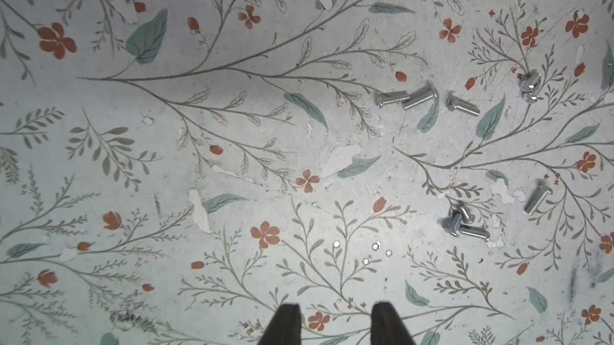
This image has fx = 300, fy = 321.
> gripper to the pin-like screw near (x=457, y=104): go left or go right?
Right, as far as I can tell.
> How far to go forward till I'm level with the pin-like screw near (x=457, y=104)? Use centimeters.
I'd say 12.8 cm.
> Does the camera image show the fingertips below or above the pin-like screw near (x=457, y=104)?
In the camera image, the fingertips are below the pin-like screw near (x=457, y=104).
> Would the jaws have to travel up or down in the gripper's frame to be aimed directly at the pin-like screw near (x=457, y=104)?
You'd move up.
